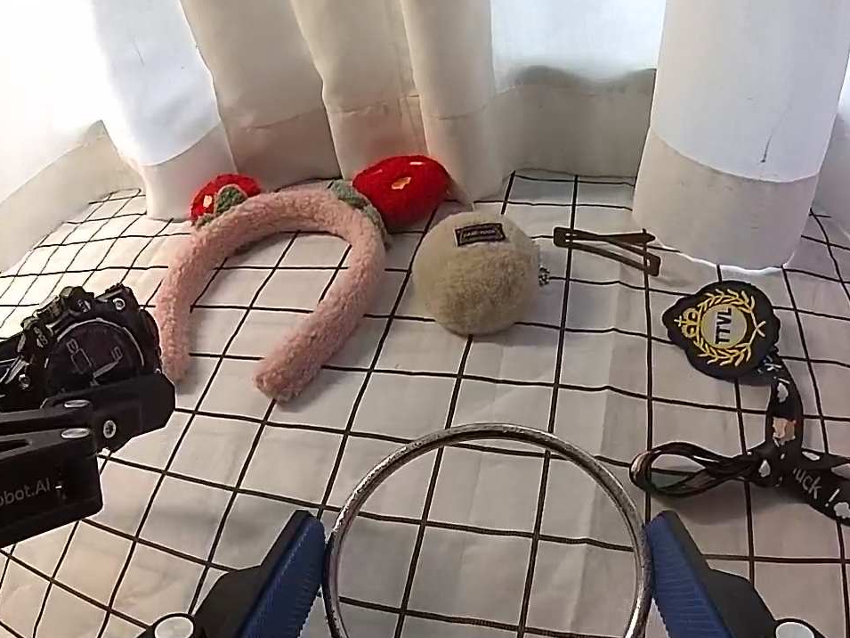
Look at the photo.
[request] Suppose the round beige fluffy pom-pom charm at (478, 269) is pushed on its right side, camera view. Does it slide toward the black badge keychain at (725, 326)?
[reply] no
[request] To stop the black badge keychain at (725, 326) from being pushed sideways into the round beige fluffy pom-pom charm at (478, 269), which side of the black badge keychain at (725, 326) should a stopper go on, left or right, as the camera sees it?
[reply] left
